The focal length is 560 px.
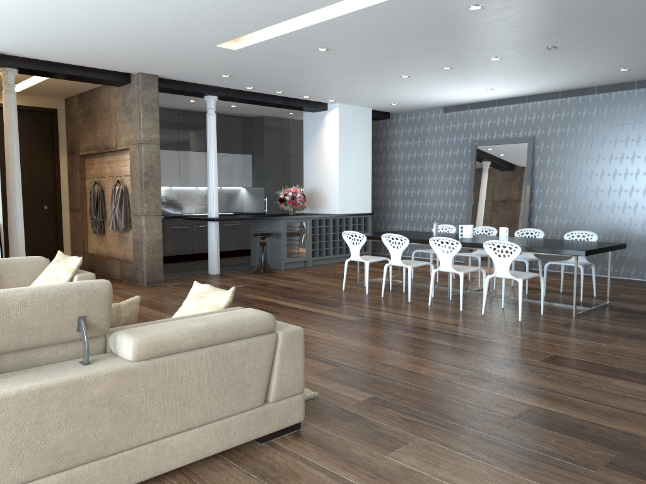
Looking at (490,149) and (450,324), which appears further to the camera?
(490,149)

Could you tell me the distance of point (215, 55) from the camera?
6753mm

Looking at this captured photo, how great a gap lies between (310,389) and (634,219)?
6.90 metres

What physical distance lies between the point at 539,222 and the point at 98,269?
7.46 metres

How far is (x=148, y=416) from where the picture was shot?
8.17 feet

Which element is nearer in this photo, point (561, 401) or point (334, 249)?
point (561, 401)

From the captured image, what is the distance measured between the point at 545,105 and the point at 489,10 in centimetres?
480

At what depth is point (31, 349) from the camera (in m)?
2.39

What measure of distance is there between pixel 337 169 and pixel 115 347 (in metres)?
8.24

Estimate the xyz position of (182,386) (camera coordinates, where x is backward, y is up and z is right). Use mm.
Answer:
(-2597, -669, -652)

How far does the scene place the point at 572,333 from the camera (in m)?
5.29

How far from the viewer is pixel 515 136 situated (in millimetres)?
9802

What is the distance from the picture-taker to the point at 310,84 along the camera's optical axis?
8554 millimetres

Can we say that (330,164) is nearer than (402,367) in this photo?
No

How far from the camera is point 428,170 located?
36.7ft

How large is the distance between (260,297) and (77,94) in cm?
510

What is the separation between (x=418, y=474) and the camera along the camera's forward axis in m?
2.64

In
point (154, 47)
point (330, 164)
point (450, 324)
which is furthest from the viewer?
point (330, 164)

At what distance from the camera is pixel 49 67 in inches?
283

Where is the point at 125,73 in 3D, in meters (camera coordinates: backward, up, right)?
(-7.87, 2.37, -2.77)

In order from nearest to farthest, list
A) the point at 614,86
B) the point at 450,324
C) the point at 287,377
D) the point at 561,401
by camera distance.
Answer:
the point at 287,377 → the point at 561,401 → the point at 450,324 → the point at 614,86

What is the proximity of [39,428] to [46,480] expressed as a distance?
0.22 meters

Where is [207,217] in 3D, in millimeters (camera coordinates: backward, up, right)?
(-9424, 420, -1950)
